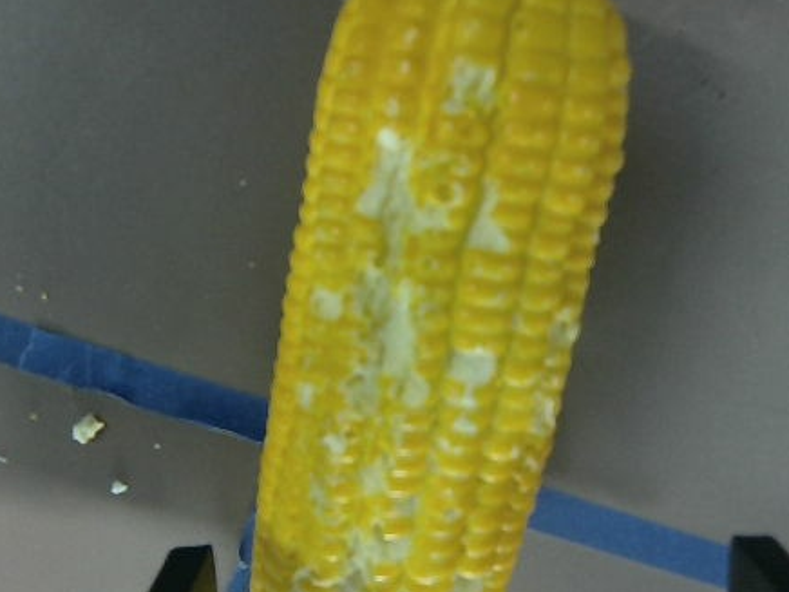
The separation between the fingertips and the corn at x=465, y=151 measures 8.4 cm.
